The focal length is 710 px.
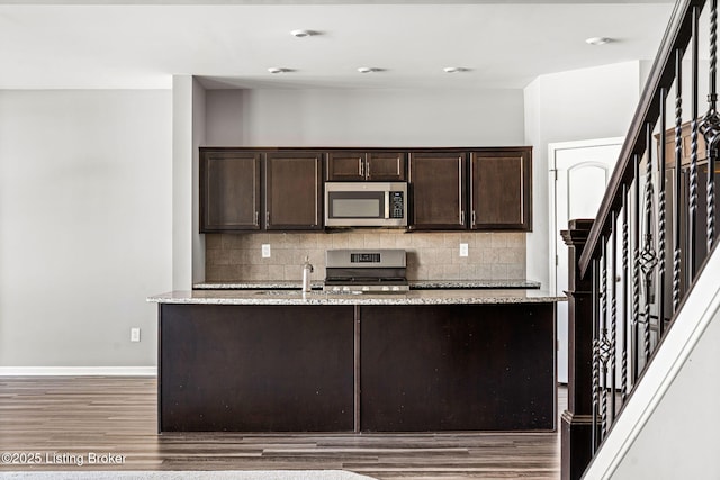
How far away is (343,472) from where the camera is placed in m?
3.56

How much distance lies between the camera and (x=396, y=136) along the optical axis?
21.2ft

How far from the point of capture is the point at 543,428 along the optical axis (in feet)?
13.9

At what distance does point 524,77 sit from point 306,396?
3.33 metres

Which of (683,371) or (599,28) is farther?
(599,28)

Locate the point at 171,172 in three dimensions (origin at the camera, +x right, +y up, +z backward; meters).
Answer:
(-1.68, 0.60, -6.36)

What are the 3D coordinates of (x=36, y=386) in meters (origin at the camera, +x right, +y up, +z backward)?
(-2.63, -1.19, -5.80)

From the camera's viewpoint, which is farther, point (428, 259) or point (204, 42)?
point (428, 259)

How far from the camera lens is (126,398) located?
5316 millimetres

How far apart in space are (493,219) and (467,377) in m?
2.24

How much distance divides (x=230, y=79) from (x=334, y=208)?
1.41 m

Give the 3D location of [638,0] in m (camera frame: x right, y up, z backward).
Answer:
(1.61, 1.39, -4.13)

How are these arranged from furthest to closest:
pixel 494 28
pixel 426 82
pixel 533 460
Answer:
pixel 426 82, pixel 494 28, pixel 533 460

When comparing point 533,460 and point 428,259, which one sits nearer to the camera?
point 533,460

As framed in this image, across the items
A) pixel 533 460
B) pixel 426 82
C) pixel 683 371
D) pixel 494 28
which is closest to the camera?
pixel 683 371

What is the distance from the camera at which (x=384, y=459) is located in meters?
3.80

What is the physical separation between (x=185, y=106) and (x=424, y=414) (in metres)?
3.30

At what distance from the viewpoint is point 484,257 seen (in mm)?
6496

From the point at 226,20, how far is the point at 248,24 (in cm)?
14

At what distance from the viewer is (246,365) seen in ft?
14.0

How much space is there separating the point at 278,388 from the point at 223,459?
0.59m

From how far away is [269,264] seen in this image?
21.3 ft

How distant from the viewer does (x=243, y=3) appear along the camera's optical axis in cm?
414
